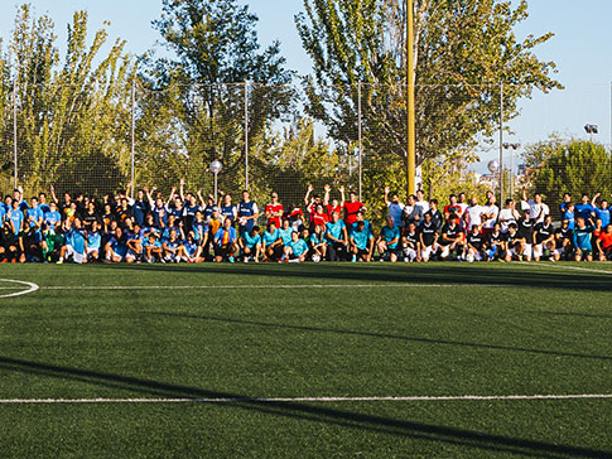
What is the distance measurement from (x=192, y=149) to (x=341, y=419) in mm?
23992

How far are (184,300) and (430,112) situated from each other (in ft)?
67.0

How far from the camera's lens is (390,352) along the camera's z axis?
10144mm

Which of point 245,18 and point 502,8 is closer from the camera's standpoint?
point 502,8

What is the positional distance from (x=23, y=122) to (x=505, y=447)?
103ft

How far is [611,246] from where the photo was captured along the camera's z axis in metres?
26.1

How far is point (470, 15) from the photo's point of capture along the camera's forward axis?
118 ft

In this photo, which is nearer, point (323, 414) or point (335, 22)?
point (323, 414)

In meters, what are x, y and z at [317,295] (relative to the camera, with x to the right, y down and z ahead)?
(0.12, 0.81, 15.60)

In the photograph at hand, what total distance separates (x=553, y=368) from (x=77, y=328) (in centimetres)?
448

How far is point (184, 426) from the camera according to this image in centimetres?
696

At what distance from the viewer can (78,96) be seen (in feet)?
138

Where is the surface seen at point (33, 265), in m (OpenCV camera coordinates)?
(-4.97, 0.66, 22.38)

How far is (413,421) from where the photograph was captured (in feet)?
23.7

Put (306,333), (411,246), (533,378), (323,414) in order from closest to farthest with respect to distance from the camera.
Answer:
(323,414) < (533,378) < (306,333) < (411,246)

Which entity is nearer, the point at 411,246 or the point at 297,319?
the point at 297,319

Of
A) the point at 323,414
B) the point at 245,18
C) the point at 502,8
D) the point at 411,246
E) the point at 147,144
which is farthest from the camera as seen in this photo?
the point at 245,18

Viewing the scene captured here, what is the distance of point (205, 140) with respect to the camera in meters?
30.8

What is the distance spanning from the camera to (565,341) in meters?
11.1

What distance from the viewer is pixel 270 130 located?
30.5 meters

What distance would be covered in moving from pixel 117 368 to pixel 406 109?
76.3 ft

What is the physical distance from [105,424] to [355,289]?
987cm

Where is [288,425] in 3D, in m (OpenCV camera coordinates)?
(-0.11, 1.09, 7.05)
